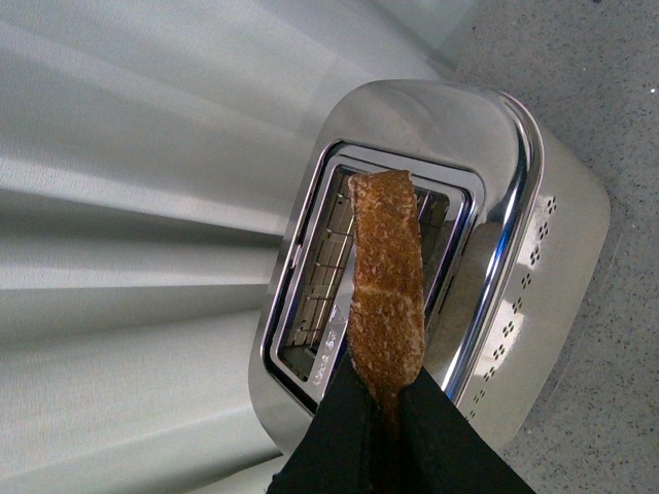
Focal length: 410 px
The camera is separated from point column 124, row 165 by 273 mm.
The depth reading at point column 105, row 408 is 286 mm.
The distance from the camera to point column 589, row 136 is 320 mm.
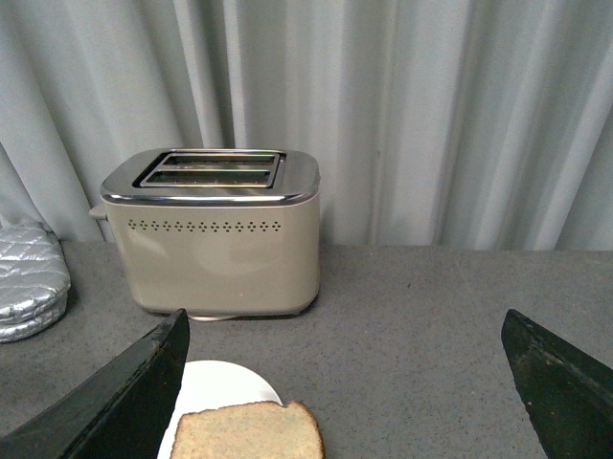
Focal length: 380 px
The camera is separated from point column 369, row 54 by 531 mm.
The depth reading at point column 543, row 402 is 84 mm.
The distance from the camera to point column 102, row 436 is 64 mm.
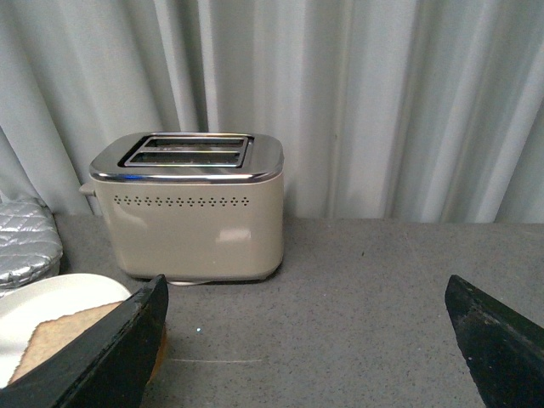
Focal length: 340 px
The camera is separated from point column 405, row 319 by 441 mm.
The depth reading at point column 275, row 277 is 510 mm.
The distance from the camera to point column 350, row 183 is 654 mm.
